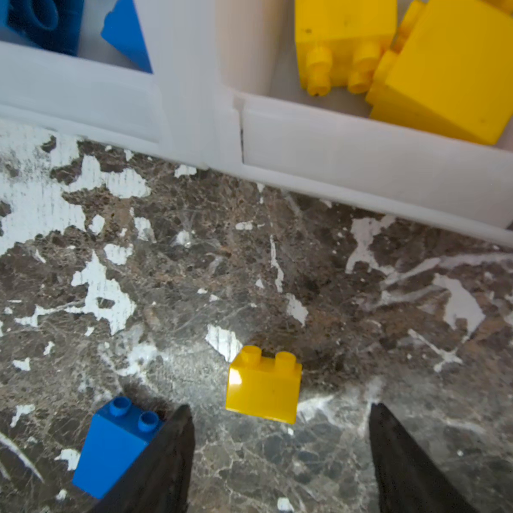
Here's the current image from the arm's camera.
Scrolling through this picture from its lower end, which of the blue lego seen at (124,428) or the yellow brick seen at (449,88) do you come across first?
the blue lego

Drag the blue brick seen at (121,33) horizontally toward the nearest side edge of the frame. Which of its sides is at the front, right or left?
left

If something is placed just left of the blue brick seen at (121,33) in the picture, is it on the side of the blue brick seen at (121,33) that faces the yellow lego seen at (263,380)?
no

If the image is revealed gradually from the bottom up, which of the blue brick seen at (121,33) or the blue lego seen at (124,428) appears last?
the blue brick

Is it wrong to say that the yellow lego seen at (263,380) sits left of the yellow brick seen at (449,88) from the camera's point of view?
no

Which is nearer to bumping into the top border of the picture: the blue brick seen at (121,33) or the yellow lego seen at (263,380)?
the blue brick

